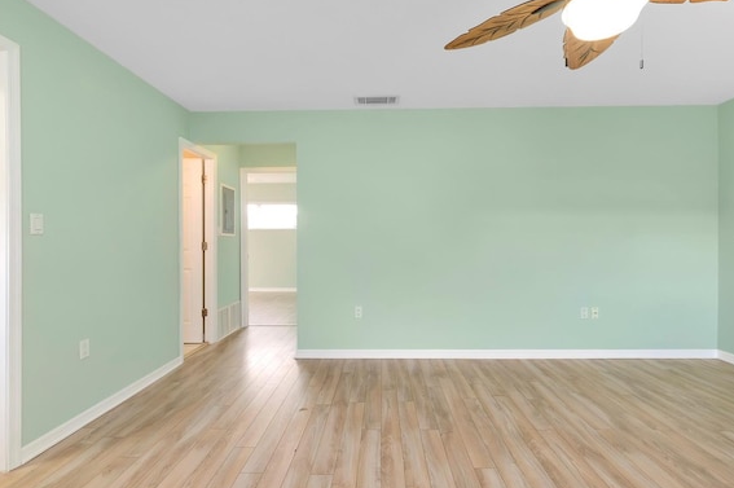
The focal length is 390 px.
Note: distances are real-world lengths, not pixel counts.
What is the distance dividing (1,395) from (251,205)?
7.27 m

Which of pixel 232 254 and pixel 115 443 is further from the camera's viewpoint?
pixel 232 254

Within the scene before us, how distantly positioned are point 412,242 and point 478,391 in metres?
1.49

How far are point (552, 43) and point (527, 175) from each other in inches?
58.0

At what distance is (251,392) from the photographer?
3.02 meters

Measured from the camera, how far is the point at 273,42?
8.32 feet

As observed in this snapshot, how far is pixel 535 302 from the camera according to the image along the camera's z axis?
3.83 m

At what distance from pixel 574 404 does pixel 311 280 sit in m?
2.44

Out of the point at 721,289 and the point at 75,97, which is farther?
the point at 721,289

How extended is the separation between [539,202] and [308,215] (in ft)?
7.46

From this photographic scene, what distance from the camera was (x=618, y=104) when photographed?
3705 mm

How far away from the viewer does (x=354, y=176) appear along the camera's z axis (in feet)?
12.7

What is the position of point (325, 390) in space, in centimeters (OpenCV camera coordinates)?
(-32, 113, 306)

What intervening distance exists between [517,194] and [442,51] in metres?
1.73

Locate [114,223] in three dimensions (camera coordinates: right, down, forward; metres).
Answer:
(-1.82, -0.15, 2.83)

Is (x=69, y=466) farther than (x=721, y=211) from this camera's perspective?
No

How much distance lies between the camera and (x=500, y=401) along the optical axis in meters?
2.80

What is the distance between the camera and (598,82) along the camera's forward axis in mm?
3180

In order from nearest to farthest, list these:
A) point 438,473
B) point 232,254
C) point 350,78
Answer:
point 438,473 < point 350,78 < point 232,254

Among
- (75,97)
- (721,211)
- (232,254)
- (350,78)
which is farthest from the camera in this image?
(232,254)

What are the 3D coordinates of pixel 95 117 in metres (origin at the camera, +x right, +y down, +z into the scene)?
(-1.82, -0.85, 2.62)

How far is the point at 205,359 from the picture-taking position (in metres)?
3.90

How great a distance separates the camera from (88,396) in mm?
2554
